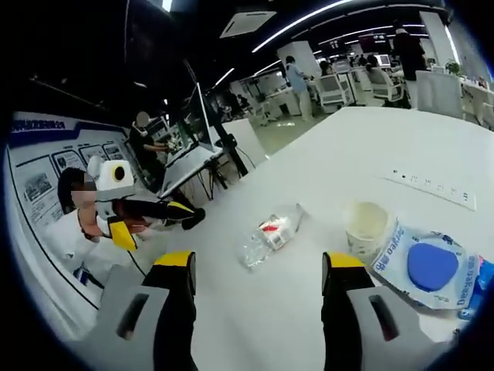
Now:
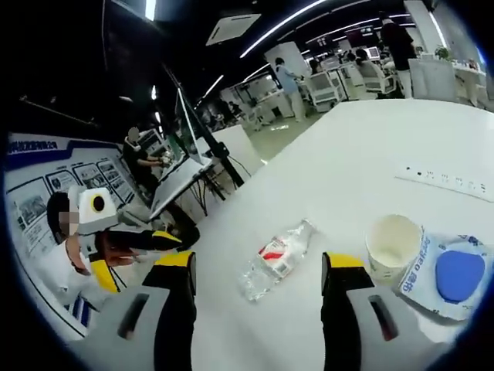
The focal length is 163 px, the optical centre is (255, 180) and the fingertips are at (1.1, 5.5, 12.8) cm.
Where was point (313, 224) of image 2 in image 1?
[304, 208]
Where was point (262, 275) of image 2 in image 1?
[259, 245]
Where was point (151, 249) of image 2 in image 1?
[164, 218]
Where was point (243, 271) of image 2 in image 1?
[243, 242]
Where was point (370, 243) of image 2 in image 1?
[348, 222]
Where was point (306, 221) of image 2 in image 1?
[300, 205]
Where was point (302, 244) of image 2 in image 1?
[294, 222]
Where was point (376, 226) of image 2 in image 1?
[353, 208]
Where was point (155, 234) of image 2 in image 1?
[170, 204]
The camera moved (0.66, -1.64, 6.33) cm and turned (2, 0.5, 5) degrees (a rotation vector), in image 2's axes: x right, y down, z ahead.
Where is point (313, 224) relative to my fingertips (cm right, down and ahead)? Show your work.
Match in image 1: (304, 208)
Lens distortion: too large to triangulate
Estimated depth ≈ 29.6 cm
Right of the camera ≈ 11.2 cm
Down from the camera ≈ 8.7 cm
Offset = (right, down, depth) - fingertips = (11.2, 8.7, 29.6) - (1.1, 5.5, 12.8) = (10.1, 3.2, 16.8) cm
Is that point where the fingertips would close? no
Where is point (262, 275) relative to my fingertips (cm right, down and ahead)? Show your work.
Match in image 1: (259, 245)
Lens distortion: too large to triangulate
Estimated depth ≈ 21.2 cm
Right of the camera ≈ 0.9 cm
Down from the camera ≈ 14.1 cm
Offset = (right, down, depth) - fingertips = (0.9, 14.1, 21.2) - (1.1, 5.5, 12.8) = (-0.2, 8.6, 8.4) cm
Is that point where the fingertips would close? no
